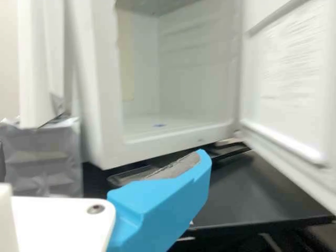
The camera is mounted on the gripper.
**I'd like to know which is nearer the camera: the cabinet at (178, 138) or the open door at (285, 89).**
open door

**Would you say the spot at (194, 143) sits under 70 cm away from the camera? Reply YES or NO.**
YES

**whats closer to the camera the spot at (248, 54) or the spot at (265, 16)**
spot at (265, 16)

